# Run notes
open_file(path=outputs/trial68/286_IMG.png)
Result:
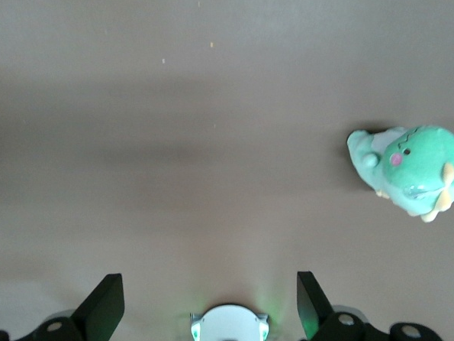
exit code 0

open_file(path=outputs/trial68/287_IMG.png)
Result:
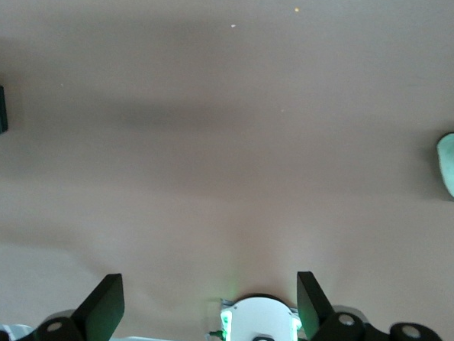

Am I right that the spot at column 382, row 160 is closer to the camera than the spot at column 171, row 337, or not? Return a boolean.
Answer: true
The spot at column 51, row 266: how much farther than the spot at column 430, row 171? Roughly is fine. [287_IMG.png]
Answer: 214 mm
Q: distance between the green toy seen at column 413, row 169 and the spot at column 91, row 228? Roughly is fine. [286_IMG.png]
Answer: 588 mm
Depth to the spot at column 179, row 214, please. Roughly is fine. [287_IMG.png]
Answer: 562 mm
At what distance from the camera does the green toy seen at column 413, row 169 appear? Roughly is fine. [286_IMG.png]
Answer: 380 mm
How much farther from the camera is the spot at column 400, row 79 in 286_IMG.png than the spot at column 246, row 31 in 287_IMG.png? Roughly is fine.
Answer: 102 mm
